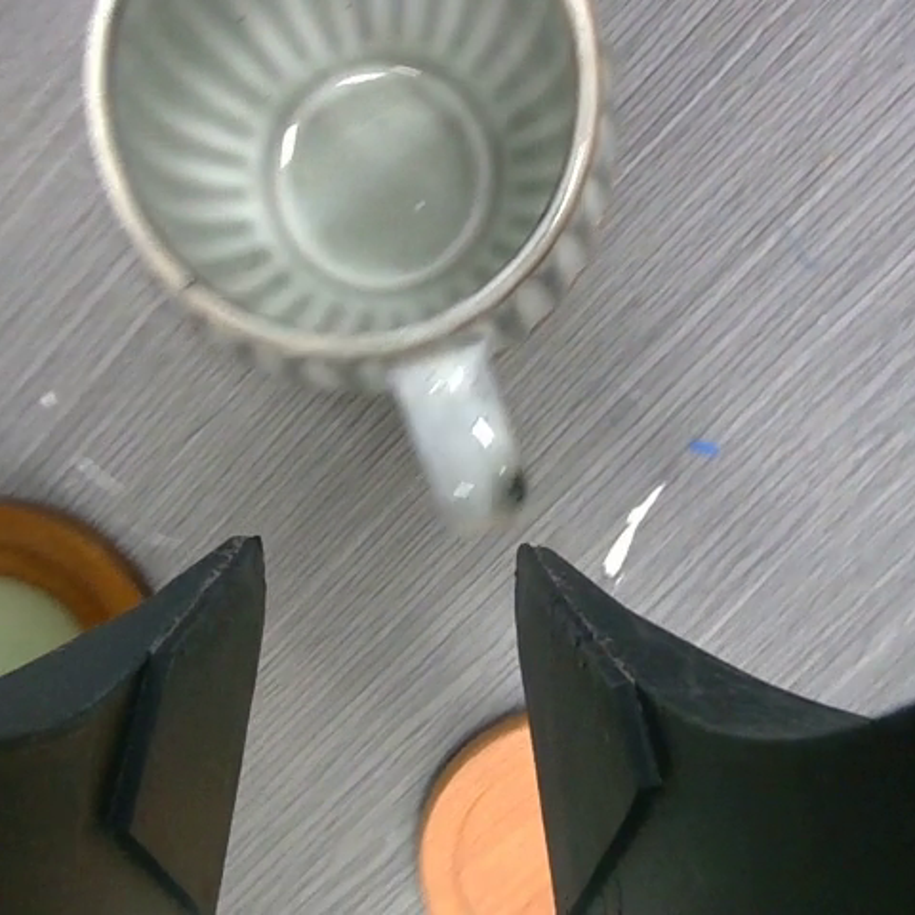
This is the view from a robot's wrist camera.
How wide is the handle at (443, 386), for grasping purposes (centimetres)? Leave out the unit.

1.7

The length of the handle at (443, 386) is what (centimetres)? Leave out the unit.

3.2

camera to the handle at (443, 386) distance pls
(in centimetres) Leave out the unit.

14.5

